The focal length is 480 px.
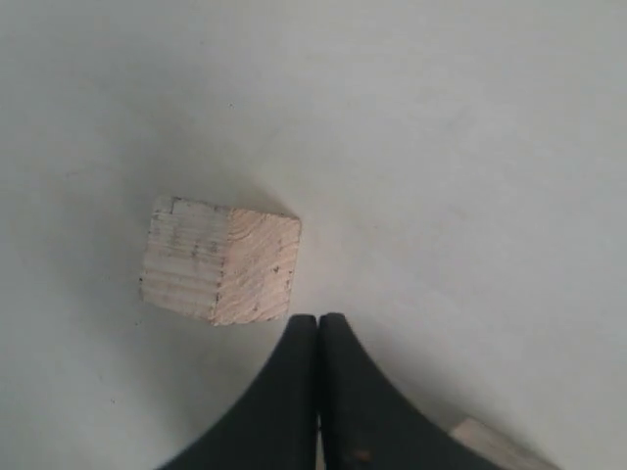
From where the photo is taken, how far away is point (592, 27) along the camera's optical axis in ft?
0.580

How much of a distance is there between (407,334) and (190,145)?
0.173m

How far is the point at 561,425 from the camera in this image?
0.165 metres

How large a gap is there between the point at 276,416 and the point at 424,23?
191 millimetres

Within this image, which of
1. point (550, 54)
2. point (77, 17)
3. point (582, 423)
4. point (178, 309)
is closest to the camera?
point (582, 423)

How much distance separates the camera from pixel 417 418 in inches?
2.89

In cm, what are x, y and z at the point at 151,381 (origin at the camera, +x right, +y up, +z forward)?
(-9.5, -9.8, 28.8)

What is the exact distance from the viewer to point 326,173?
234 mm

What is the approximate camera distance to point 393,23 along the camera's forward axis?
0.737 feet

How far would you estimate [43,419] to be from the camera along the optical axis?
35.0 centimetres

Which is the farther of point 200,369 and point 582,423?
point 200,369

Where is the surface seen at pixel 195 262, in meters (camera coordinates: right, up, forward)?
(-0.050, -0.020, 0.207)

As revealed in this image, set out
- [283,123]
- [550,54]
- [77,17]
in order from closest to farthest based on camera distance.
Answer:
[550,54] → [283,123] → [77,17]

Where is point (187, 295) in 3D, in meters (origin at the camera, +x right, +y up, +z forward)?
(-0.053, -0.034, 0.207)

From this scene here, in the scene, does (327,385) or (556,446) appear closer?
(327,385)

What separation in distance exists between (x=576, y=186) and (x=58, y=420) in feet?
1.153

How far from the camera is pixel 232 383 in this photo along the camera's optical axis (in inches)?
9.91

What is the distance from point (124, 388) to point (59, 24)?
30.0 cm

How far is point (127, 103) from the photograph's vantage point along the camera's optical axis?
337mm

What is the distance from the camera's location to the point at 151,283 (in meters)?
0.221

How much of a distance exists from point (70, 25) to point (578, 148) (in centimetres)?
38.8

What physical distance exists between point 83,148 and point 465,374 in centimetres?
31.0

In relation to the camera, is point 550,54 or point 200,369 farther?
point 200,369
